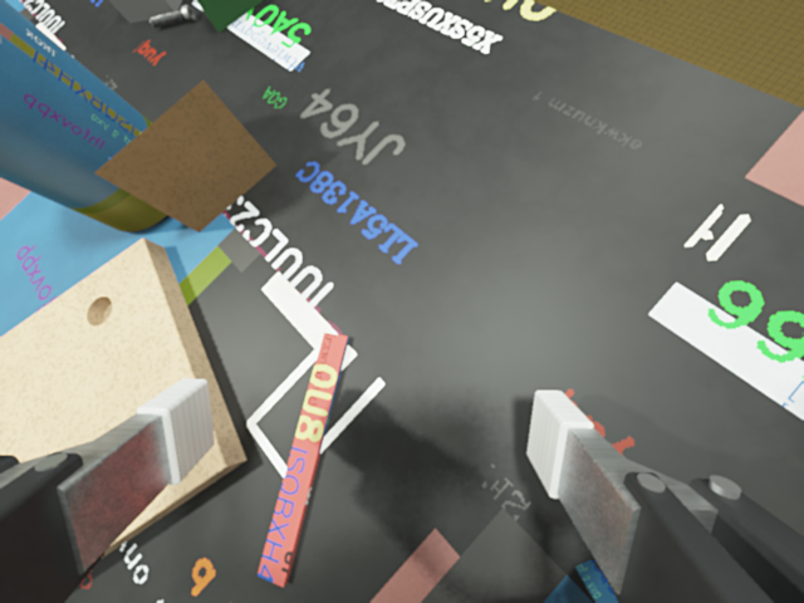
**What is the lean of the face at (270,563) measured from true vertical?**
Around 90 degrees

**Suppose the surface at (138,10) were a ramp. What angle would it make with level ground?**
Around 90 degrees

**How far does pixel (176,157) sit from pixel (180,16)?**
Around 18.2 centimeters

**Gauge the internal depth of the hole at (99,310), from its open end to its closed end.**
Around 0.8 centimeters

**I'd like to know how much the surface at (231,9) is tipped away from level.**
Around 90 degrees

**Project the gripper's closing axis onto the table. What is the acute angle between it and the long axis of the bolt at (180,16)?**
Around 2 degrees

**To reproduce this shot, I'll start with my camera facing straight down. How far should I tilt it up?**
Around 19 degrees

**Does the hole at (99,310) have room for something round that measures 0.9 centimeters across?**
Yes

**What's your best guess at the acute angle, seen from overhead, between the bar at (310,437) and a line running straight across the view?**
Around 77 degrees

